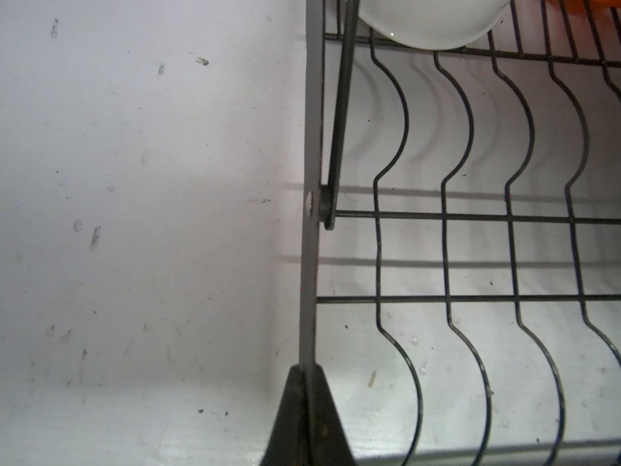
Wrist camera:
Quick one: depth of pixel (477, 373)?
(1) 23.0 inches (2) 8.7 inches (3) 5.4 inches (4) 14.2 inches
3
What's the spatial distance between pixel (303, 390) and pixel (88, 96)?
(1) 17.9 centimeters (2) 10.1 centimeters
1
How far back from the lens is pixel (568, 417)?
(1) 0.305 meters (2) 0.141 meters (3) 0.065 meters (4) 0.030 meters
2
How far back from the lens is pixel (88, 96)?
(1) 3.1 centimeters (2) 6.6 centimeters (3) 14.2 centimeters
3
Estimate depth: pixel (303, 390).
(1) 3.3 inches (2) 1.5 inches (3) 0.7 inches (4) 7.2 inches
1
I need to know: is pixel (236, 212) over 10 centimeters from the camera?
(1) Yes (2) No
1
